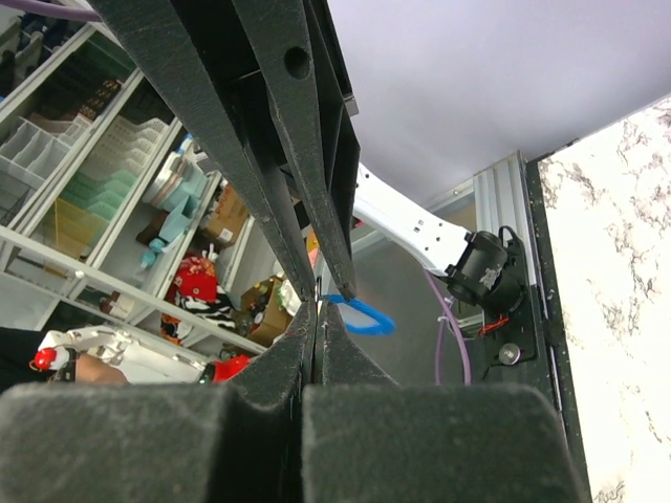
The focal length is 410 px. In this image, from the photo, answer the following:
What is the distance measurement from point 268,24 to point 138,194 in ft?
7.454

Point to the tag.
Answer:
(364, 314)

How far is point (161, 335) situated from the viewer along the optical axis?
91.00 inches

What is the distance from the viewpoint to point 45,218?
71.82 inches

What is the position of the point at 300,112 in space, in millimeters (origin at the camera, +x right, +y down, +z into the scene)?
(-12, -43, 125)

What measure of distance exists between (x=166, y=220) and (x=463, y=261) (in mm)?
2106

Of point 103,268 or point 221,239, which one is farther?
point 221,239

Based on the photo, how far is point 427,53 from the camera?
2.054 ft

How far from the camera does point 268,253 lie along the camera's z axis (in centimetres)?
274.2

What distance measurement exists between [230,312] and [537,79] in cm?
187.2

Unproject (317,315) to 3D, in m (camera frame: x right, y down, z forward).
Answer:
(-0.006, 0.019, 0.125)

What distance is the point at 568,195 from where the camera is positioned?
0.618 m

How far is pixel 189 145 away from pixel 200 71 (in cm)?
258.0

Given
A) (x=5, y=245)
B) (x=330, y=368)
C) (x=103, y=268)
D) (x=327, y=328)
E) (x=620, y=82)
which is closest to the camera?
(x=330, y=368)

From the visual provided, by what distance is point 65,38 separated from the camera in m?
2.371

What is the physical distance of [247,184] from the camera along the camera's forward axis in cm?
13.6

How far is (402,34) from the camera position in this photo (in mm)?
606

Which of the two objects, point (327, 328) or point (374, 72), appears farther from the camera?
point (374, 72)
